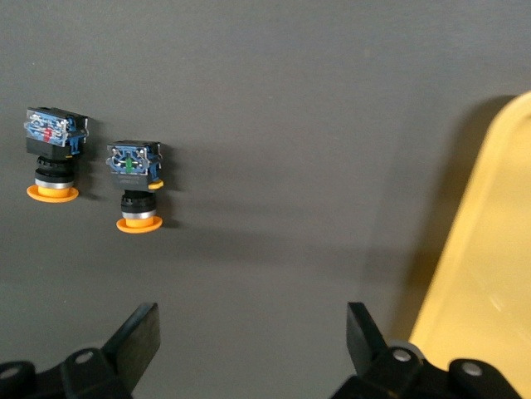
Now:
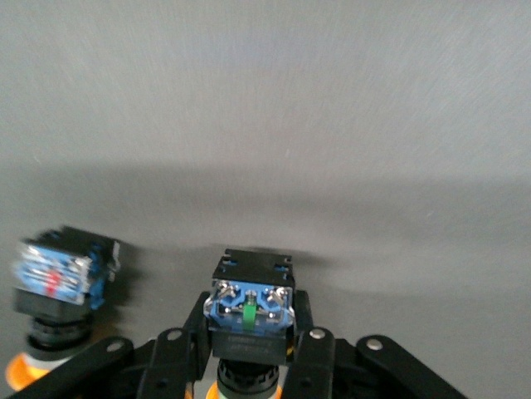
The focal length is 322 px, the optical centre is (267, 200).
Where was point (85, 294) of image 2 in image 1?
[66, 142]
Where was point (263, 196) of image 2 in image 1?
[172, 87]
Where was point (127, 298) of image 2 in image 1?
[95, 156]
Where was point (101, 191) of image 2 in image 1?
[75, 84]
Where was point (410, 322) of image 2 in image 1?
[265, 171]
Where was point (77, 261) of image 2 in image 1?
[60, 121]
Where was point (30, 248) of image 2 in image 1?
[33, 113]
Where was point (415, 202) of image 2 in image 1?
[262, 91]
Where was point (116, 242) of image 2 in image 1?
[86, 118]
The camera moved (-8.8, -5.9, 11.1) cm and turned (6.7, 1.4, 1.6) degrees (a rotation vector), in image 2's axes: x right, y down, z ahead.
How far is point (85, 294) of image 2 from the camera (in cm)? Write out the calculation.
Same point in image 1: (66, 142)
Lens distortion: small
With the camera's turn undone = (66, 142) rotated by (-6.7, -1.4, -1.6) degrees = (57, 185)
Disparity in y = 185 - 294 = -109 px
Pixels from centre = 185 - 200 = -15 px
Depth = (focal length * move down - pixels from centre * move ahead) / disparity = (322 * (-5.9) - (-15) * 11.1) / (-109) = (-1899.8 - (-166.5)) / (-109) = -1733.3 / (-109) = 15.9 cm
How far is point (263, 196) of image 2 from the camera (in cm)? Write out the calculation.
Same point in image 1: (172, 87)
Lens distortion: small
With the camera's turn undone = (172, 87) rotated by (-6.7, -1.4, -1.6) degrees = (164, 130)
Disparity in x = 164 - 263 = -99 px
Pixels from centre = 164 - 267 = -103 px
Depth = (focal length * move right - pixels from centre * move ahead) / disparity = (322 * (-8.8) - (-103) * 11.1) / (-99) = (-2833.6 - (-1143.3)) / (-99) = -1690.3 / (-99) = 17.1 cm
